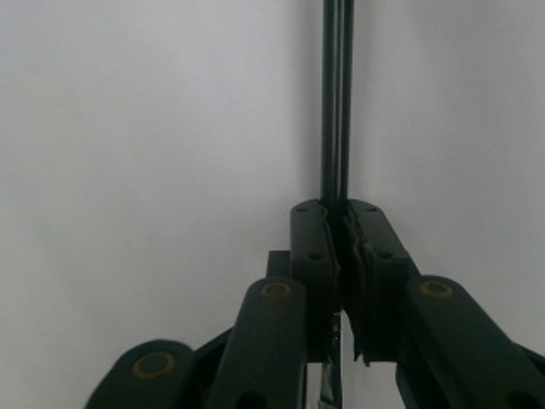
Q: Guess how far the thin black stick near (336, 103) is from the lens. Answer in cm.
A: It's 9.0 cm away.
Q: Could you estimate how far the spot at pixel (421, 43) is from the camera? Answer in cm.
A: Roughly 10.3 cm.
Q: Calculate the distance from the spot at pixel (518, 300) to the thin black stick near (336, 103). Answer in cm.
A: About 8.9 cm.
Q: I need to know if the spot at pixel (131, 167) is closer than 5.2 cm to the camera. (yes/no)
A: no
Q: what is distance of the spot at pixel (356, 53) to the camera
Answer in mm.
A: Somewhere near 105 mm.
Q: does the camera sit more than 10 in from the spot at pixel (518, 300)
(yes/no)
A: no
